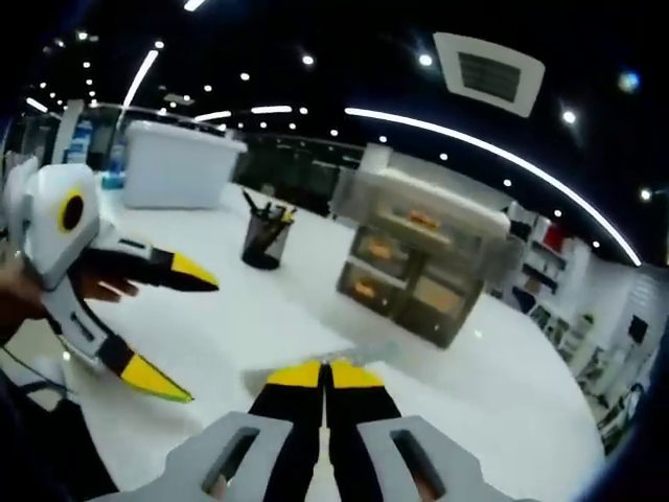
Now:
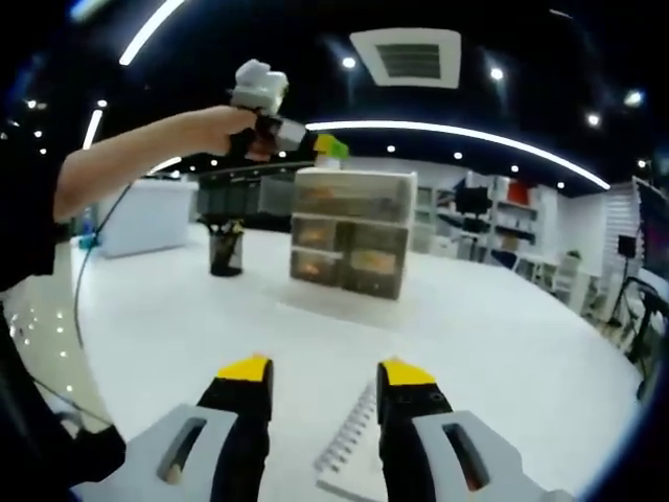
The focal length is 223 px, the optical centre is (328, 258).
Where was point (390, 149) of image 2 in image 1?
[443, 156]
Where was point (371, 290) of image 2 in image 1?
[424, 331]
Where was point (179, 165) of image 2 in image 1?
[227, 120]
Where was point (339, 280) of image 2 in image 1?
[392, 311]
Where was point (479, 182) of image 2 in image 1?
[521, 216]
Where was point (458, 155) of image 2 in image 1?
[507, 182]
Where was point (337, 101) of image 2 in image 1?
[401, 95]
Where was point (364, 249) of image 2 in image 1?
[432, 284]
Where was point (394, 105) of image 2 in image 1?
[459, 115]
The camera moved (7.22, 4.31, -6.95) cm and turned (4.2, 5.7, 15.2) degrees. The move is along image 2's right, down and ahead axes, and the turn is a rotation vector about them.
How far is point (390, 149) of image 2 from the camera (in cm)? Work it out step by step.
Match in image 1: (443, 156)
Lens distortion: too large to triangulate
Estimated depth ≈ 462.3 cm
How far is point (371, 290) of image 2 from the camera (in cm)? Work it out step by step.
Match in image 1: (424, 331)
Lens distortion: too large to triangulate
Estimated depth ≈ 40.1 cm
